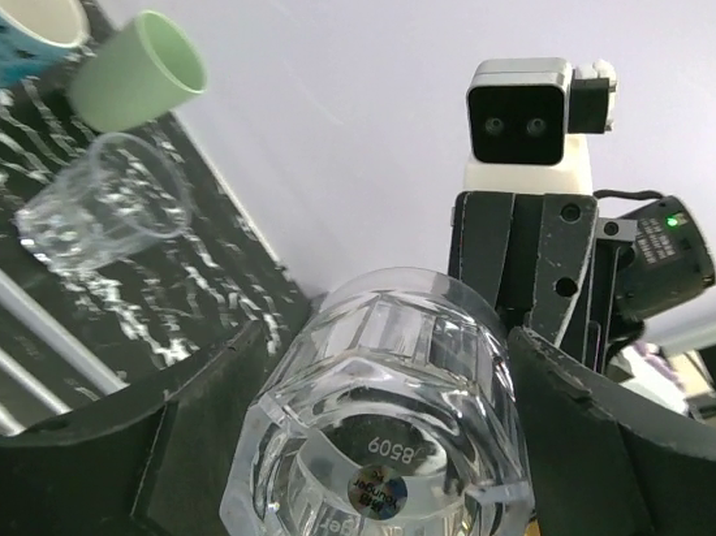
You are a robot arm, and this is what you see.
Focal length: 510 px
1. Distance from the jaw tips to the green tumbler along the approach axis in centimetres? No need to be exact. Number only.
32
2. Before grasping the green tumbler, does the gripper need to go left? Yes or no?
yes
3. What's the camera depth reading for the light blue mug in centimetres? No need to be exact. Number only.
34
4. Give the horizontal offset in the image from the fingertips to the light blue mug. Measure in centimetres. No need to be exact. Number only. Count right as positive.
-24
